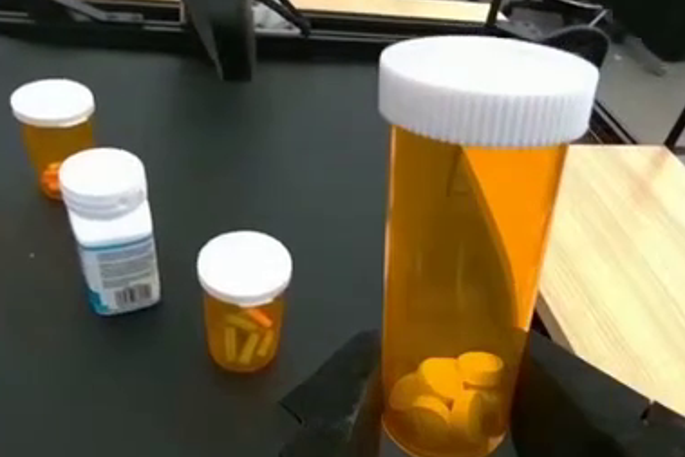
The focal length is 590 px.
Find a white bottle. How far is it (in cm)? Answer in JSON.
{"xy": [102, 172], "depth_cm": 29.1}
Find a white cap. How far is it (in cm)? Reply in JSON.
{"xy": [496, 93], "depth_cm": 6.3}
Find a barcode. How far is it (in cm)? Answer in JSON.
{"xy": [131, 295], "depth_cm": 32.3}
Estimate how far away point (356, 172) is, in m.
0.47
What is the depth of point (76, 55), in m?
0.52
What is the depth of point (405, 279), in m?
0.08
